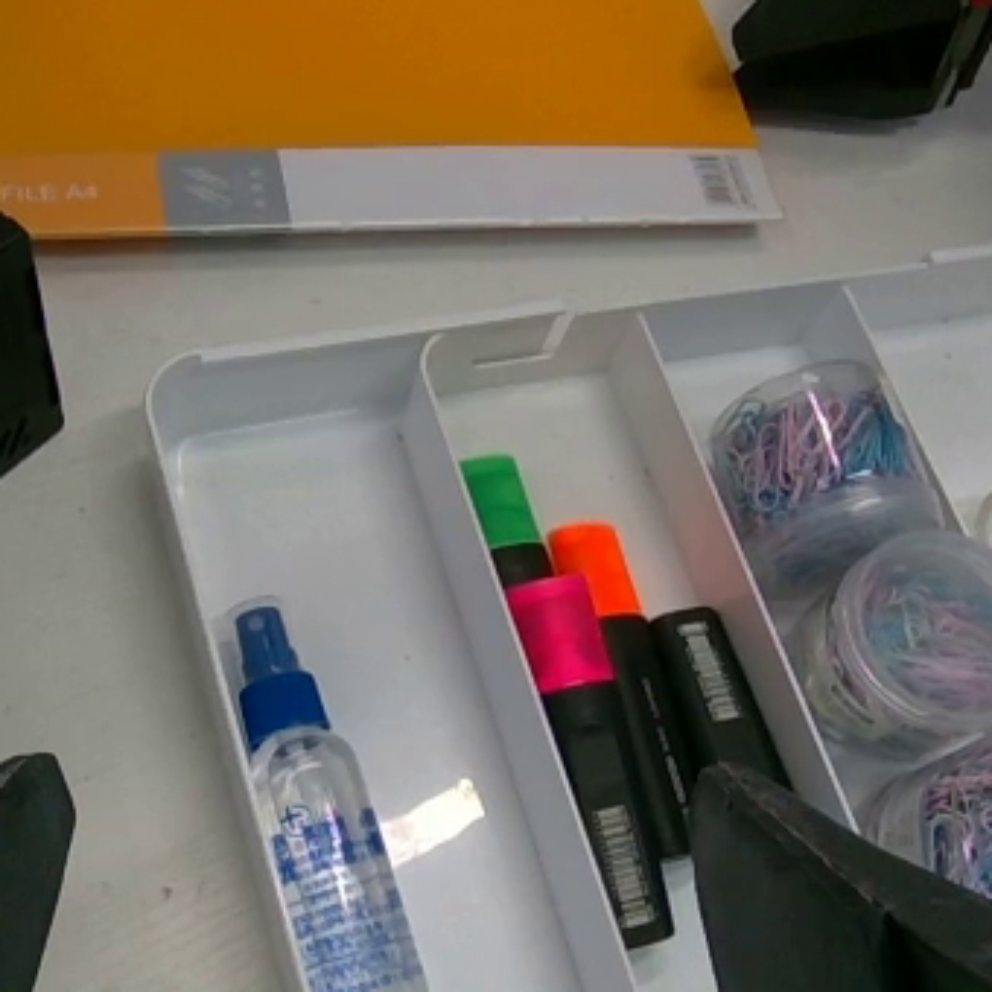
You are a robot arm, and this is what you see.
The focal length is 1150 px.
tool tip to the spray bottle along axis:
6.0 cm
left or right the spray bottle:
left
